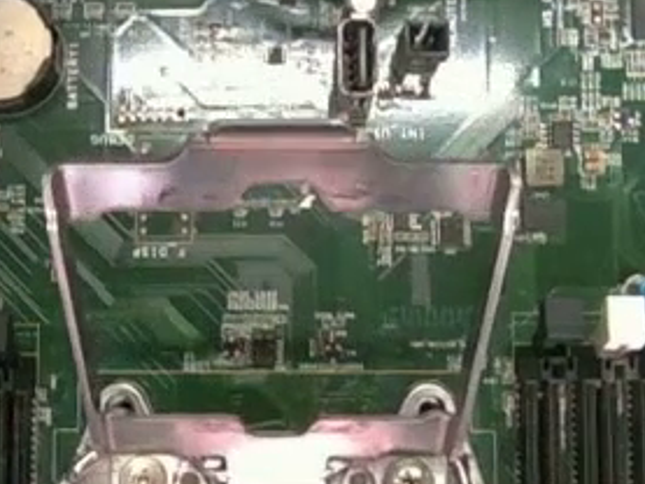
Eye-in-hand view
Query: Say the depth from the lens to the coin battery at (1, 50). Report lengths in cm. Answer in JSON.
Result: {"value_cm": 16.8}
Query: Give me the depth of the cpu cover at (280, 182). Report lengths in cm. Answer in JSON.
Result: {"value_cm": 17.2}
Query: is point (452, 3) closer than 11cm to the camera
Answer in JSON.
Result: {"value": false}
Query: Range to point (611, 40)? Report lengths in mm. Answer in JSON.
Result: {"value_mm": 181}
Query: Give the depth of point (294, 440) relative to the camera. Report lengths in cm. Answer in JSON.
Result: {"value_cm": 15.8}
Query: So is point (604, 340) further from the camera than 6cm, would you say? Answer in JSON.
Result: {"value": true}
